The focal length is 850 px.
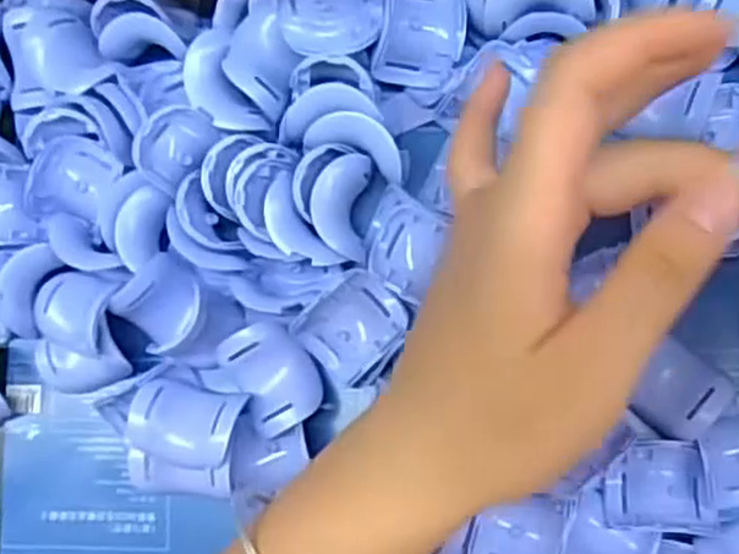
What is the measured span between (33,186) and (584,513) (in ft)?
0.759

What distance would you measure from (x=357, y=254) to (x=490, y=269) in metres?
0.104

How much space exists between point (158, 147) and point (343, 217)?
7.0 cm

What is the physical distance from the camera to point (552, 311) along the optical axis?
201 mm

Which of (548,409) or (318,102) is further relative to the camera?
(318,102)

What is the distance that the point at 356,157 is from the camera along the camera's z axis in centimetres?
30.1

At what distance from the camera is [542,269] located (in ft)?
0.653

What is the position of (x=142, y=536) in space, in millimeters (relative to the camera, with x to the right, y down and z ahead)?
(-85, 98, 319)

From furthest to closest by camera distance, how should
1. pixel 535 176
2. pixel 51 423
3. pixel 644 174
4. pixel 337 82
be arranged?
pixel 51 423 > pixel 337 82 > pixel 644 174 > pixel 535 176

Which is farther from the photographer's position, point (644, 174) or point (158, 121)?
point (158, 121)

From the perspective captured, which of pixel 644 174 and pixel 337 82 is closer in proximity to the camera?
pixel 644 174

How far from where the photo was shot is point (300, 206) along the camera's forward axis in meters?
0.293

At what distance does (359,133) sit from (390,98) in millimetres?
32

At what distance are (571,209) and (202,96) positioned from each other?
15.4 cm

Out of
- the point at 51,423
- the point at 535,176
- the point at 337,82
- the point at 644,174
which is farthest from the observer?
the point at 51,423

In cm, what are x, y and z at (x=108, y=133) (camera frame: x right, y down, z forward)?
(-9.4, -5.1, 31.3)

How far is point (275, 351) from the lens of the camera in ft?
1.004

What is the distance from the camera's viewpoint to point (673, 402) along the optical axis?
28.4cm

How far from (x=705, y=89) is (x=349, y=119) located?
123 millimetres

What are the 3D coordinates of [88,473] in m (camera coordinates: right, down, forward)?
(-0.108, 0.076, 0.329)

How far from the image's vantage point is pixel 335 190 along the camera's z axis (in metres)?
0.298

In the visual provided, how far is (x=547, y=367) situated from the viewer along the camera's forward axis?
0.649 ft

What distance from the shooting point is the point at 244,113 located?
12.07 inches
